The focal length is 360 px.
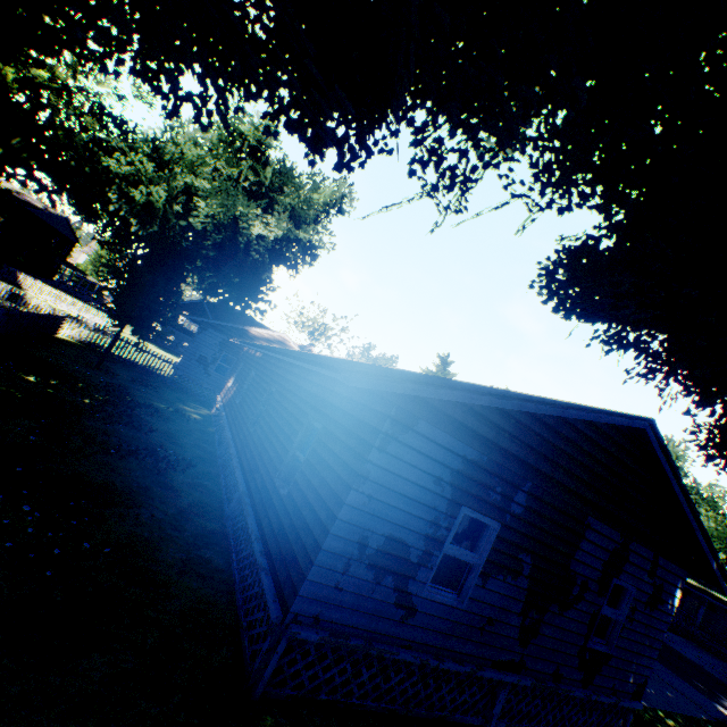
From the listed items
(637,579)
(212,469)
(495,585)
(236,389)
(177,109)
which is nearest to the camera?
(177,109)

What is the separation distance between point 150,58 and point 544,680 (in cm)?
1260

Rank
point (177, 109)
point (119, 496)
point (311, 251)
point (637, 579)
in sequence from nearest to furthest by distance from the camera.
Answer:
1. point (177, 109)
2. point (119, 496)
3. point (637, 579)
4. point (311, 251)

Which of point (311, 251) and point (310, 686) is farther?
point (311, 251)

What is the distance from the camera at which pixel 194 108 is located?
5770 millimetres

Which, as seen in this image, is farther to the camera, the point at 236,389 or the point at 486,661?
the point at 236,389

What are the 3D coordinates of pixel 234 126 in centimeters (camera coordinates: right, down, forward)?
(-1421, -2610, 4006)

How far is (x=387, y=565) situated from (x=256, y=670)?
2.28 m

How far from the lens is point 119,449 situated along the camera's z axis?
1048 centimetres

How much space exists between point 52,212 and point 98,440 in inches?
2046

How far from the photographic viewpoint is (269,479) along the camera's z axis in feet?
27.1

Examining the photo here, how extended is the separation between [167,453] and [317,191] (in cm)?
3884

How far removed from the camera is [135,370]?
74.2 ft

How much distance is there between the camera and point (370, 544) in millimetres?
5543

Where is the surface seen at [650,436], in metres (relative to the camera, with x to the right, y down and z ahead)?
(5.84, 1.49, 7.40)

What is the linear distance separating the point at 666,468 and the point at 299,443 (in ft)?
25.9

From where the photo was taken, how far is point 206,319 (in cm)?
2395

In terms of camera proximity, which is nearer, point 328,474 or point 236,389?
point 328,474

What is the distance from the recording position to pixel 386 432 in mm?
5492

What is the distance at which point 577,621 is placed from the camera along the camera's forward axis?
778 cm

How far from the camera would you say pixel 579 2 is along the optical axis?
541 cm

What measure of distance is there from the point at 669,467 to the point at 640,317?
6602 millimetres

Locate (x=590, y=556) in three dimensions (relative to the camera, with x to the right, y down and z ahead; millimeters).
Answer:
(4844, 4115, 7770)
